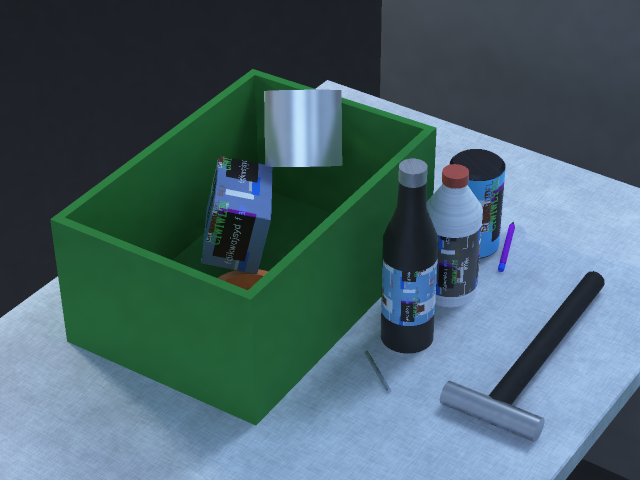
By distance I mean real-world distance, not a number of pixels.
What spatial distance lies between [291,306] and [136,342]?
18.4 centimetres

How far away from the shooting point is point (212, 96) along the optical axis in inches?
135.39

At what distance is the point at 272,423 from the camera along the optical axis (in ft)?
5.21

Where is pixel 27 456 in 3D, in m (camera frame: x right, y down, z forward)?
(-0.303, 0.224, 1.551)

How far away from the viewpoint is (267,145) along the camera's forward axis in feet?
5.74

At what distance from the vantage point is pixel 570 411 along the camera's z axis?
5.250 feet

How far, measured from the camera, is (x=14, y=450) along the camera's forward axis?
1558mm

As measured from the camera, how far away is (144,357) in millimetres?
1633

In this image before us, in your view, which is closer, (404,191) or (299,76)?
(404,191)

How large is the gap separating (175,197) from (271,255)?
5.50 inches

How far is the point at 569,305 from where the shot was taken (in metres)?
1.71

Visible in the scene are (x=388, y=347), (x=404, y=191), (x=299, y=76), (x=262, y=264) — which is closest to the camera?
(x=404, y=191)

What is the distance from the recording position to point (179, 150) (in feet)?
5.75

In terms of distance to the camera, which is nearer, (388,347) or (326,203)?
(388,347)

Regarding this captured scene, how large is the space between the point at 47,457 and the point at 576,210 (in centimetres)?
75.0

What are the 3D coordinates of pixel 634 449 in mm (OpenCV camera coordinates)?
(505, 336, 2404)

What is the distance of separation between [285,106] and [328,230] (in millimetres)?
205
